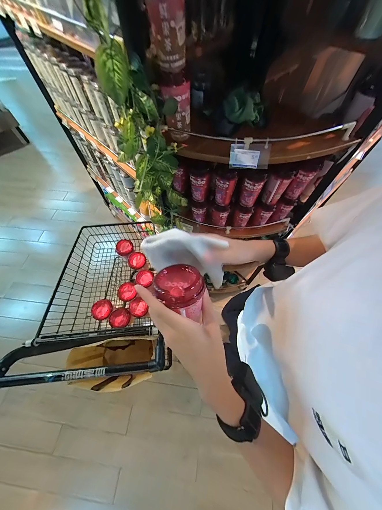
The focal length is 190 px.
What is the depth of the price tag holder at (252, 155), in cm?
48.5
